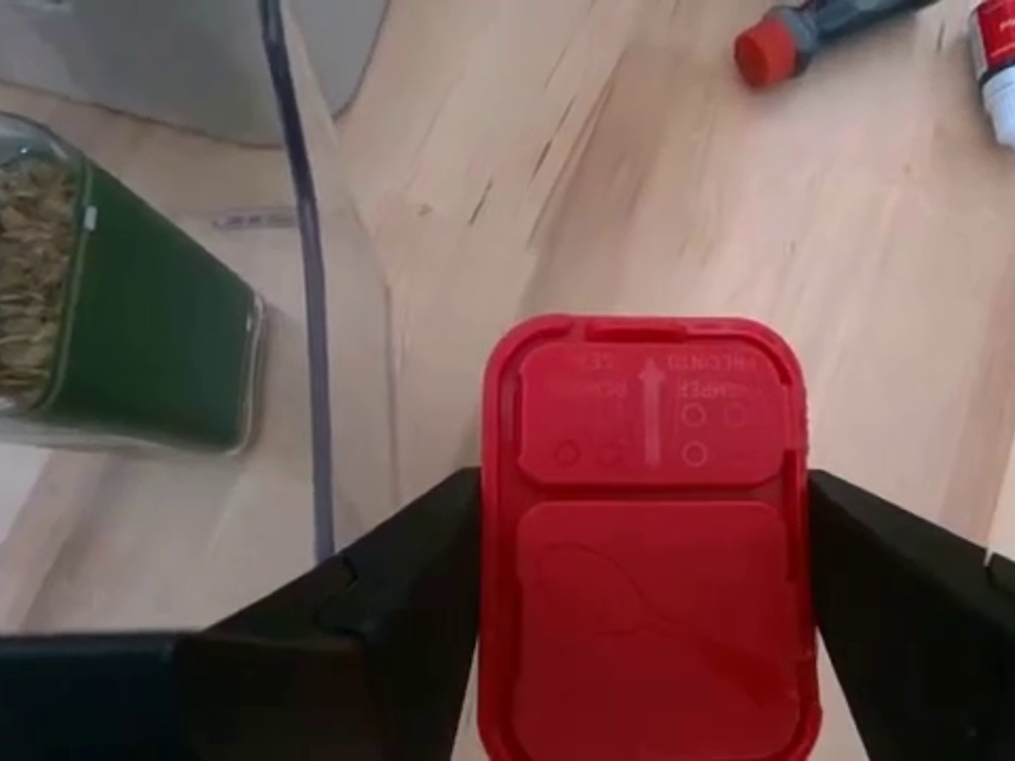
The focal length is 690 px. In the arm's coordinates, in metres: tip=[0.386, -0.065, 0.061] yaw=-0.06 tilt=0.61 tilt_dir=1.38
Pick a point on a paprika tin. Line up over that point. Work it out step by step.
Paprika tin: at (643, 537)
Going straight down, the gripper lands at: (646, 506)
Error right in the picture ≈ -0.003 m
Error up in the picture ≈ -0.005 m
Picture right, in the arm's axes = (cos(yaw), sin(yaw)) = (cos(-0.06), sin(-0.06)) = (0.998, -0.060)
Picture up, in the arm's axes = (-sin(yaw), cos(yaw)) = (0.060, 0.998)
Move = error right × picture right + error up × picture up = -0.003 × (0.998, -0.060) + (-0.005) × (0.060, 0.998) = (-0.003, -0.005) m
Target = tip + move = (0.386, -0.065) + (-0.003, -0.005) = (0.383, -0.070) m
Distance to move = √((-0.003)² + (-0.005)²) = 0.006 m
Lined up before the move (within 0.02 m)? 0.006 < 0.02, so yes
